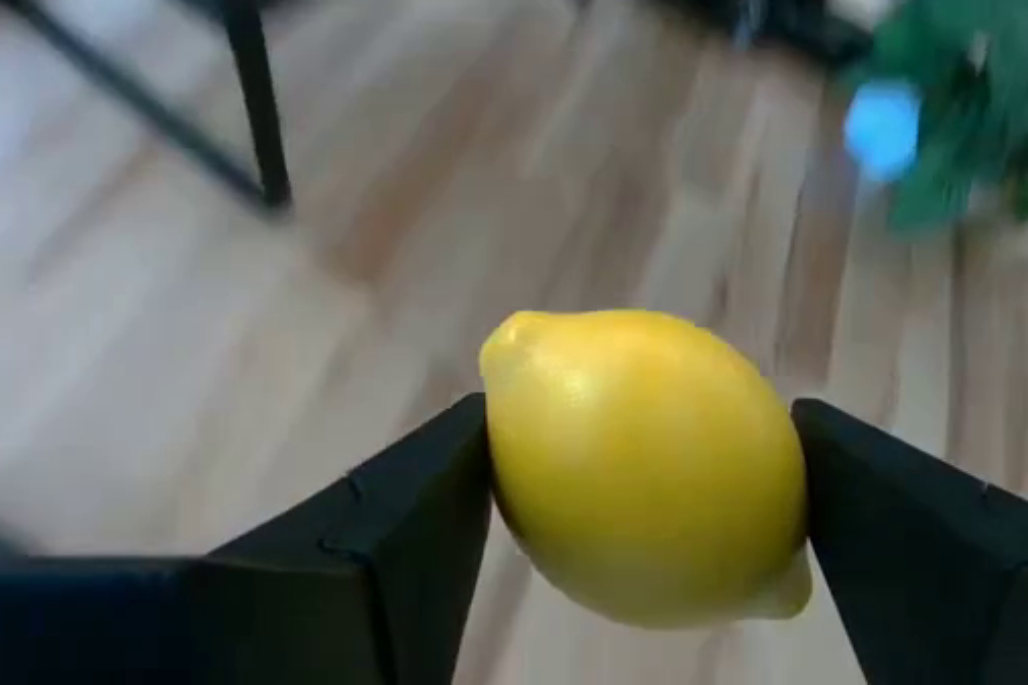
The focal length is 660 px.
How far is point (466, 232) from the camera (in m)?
0.387
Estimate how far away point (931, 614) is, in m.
0.067
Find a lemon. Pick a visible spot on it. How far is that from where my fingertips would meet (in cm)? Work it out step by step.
Where the fingertips would meet: pixel (646, 441), depth ≈ 11.0 cm
Lemon: pixel (651, 472), depth ≈ 8.1 cm
Ahead = object depth - fingertip depth = 8.1 - 11.0 = -2.9 cm
Right of the fingertips ≈ -0.2 cm
Down from the fingertips ≈ -0.1 cm
Distance = sqrt(ahead^2 + right^2 + down^2) = sqrt((-2.9)^2 + (-0.2)^2 + (-0.1)^2) = 2.9 cm
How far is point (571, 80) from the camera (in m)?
0.476
